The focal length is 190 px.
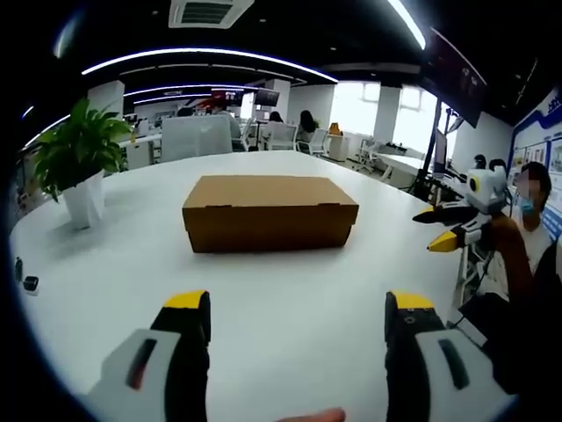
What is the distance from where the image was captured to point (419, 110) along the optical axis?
3.429m

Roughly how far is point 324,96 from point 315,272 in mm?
6471

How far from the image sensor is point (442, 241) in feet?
0.669

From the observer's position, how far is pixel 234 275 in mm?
264

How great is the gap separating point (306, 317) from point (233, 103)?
145.36 inches

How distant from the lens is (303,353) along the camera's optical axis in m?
0.169

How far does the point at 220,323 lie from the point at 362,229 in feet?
1.207

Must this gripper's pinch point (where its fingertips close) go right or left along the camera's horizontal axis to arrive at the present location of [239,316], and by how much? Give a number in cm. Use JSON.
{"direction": "left", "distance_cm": 6.8}

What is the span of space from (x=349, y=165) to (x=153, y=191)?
15.207ft

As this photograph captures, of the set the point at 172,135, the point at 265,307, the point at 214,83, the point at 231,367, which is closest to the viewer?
the point at 231,367

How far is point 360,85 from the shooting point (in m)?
4.374

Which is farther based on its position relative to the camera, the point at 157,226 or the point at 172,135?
the point at 172,135

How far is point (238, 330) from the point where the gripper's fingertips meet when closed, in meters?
0.128

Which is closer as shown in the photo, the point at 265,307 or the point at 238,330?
the point at 238,330

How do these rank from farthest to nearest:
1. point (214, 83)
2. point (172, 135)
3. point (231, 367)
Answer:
1. point (214, 83)
2. point (172, 135)
3. point (231, 367)

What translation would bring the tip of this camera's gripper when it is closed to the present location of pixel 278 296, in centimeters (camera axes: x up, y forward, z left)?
(-6.6, 11.8, 1.9)

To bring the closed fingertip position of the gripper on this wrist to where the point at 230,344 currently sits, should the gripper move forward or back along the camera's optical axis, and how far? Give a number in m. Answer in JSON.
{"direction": "forward", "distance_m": 0.042}

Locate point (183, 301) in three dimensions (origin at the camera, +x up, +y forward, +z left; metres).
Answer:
(-0.051, 0.084, 0.064)

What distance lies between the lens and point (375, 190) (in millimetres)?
726

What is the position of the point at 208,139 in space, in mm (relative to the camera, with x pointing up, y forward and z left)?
(461, 989, 530)

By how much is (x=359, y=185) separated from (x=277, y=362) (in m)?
0.727

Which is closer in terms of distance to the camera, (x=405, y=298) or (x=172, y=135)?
(x=405, y=298)

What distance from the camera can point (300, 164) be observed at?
0.920m

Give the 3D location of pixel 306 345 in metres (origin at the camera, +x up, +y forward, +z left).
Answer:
(-0.157, 0.179, -0.014)

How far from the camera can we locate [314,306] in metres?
0.233

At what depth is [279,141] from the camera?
10.081 ft

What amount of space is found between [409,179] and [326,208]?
10.009 ft
